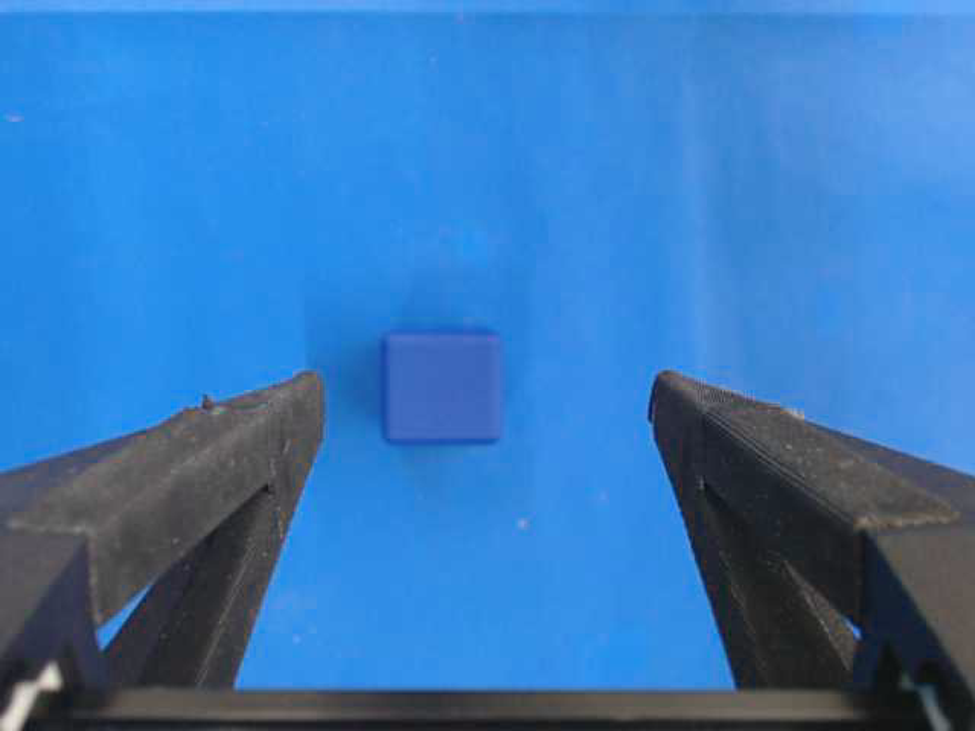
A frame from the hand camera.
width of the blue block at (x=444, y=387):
1.5 inches.
